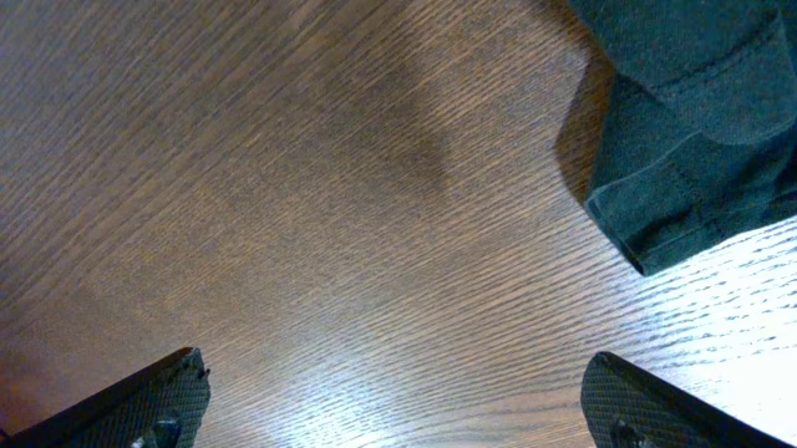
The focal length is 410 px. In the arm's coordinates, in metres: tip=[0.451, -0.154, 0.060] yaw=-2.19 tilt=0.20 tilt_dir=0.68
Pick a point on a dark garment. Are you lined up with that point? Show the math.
Dark garment: pixel (697, 113)
Going straight down, the gripper lands at: (427, 252)
Error right in the image ≈ 0.068 m
Error up in the image ≈ 0.057 m
Image right, in the arm's axes = (cos(yaw), sin(yaw)) = (cos(-2.19), sin(-2.19)) = (-0.580, -0.814)
Image up, in the arm's axes = (-sin(yaw), cos(yaw)) = (0.814, -0.580)
Move = error right × image right + error up × image up = 0.068 × (-0.580, -0.814) + 0.057 × (0.814, -0.580) = (0.007, -0.088) m
New position = tip + move = (0.451, -0.154) + (0.007, -0.088) = (0.458, -0.242) m
Distance to move = √(0.007² + (-0.088)²) = 0.088 m
Lined up (within 0.02 m)? 0.088 ≥ 0.02, so no
